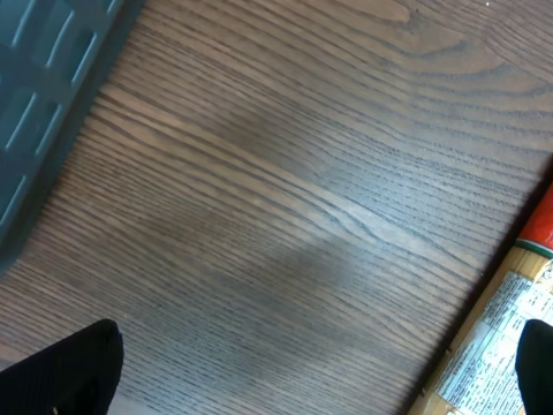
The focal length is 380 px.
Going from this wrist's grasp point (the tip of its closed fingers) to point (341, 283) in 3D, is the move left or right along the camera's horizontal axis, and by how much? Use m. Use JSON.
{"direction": "right", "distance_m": 0.031}

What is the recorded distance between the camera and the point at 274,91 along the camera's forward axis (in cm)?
22.4

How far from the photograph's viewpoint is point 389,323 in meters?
0.221

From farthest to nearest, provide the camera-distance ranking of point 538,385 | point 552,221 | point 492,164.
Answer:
point 492,164 > point 552,221 > point 538,385

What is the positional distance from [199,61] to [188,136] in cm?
4.5

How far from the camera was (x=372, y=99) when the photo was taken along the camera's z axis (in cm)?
22.2

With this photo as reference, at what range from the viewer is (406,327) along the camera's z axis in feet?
0.724

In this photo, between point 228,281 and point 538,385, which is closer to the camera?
point 538,385

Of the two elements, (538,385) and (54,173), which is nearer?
(538,385)

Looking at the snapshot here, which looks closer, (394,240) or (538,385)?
(538,385)

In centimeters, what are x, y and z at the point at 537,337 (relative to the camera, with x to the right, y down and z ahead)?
(5.8, 2.9, 7.7)

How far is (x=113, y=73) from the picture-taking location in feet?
0.743

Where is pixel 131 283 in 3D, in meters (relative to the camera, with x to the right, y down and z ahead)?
(-0.083, 0.044, 0.226)

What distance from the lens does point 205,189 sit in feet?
0.737

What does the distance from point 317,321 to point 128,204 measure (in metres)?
0.130

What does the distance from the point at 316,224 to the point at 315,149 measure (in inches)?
1.76

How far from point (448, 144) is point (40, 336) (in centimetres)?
26.5

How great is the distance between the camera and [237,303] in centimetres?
22.4

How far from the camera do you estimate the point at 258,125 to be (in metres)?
0.224

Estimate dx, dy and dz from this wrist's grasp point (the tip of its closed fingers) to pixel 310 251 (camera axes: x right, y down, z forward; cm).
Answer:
(1.2, -0.7, 12.8)

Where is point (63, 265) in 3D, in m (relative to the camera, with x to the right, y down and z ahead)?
(-0.121, 0.033, 0.227)

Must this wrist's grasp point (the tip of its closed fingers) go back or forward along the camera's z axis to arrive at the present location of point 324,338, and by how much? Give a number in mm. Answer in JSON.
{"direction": "forward", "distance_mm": 127}

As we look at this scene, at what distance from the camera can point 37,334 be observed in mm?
228

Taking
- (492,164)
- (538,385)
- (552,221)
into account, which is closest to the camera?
(538,385)

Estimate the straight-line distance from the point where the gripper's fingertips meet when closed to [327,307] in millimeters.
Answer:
132

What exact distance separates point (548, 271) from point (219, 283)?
7.27 inches

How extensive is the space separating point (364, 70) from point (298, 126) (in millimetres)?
53
